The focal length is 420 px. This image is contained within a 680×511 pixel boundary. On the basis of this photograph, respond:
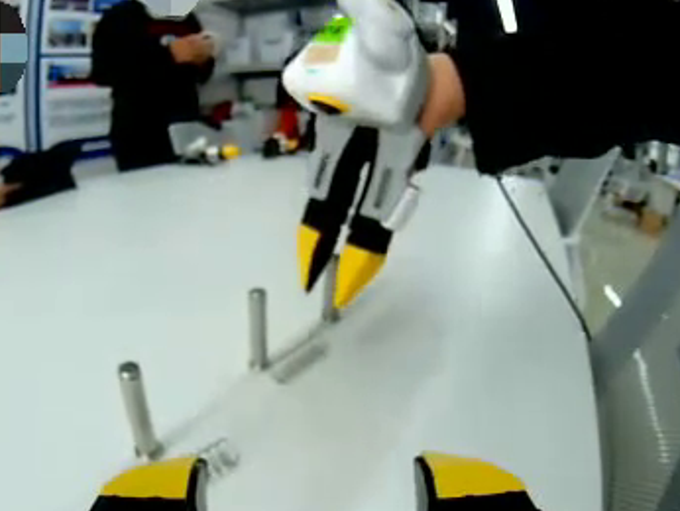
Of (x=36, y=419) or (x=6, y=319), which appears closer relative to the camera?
(x=36, y=419)

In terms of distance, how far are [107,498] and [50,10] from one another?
2.481 metres

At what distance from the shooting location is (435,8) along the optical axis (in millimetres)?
2826

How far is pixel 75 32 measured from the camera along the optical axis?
1.726 meters

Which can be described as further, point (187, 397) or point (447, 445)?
point (187, 397)

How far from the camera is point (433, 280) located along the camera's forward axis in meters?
0.458

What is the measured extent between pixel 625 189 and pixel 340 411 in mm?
4801

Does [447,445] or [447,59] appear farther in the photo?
[447,59]

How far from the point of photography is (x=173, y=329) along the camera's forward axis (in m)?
0.319

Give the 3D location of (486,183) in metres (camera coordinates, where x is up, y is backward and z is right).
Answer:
(0.219, -1.209, 0.450)

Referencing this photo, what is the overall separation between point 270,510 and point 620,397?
261 mm

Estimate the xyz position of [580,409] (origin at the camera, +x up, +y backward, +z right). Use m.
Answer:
(-0.106, -0.245, 0.172)

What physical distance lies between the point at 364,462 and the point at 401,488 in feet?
0.085

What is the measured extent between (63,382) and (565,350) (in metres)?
0.397

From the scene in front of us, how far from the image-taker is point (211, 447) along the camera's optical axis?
0.190 m

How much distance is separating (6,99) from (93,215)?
1.647 meters

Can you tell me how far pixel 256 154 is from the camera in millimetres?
1614

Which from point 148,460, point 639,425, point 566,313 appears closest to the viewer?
point 148,460

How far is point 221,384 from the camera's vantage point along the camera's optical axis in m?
0.258

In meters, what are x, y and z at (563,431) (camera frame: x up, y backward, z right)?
(-0.111, -0.225, 0.147)

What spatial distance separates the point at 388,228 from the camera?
0.271 meters

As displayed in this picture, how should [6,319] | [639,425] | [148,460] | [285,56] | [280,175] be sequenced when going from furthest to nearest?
1. [285,56]
2. [280,175]
3. [6,319]
4. [639,425]
5. [148,460]

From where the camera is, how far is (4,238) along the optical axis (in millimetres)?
508
